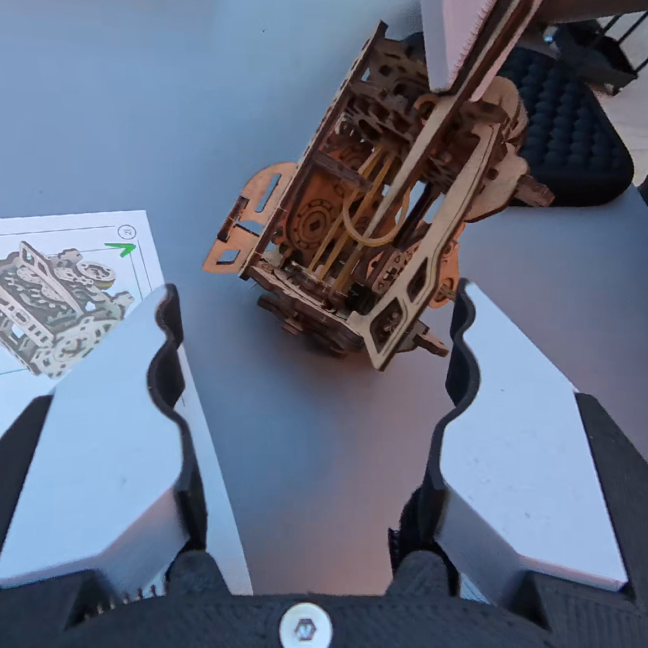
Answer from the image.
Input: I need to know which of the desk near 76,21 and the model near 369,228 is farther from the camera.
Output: The desk.
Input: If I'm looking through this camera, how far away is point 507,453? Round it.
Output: 8 centimeters.
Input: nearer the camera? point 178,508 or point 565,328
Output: Point 178,508.
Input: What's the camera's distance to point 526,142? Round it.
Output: 27 centimeters.
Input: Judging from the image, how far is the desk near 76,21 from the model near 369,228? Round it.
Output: 18 centimeters.
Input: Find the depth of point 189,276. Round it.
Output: 17 centimeters.
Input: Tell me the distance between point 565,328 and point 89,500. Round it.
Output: 24 centimeters.
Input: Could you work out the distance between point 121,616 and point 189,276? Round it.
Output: 13 centimeters.
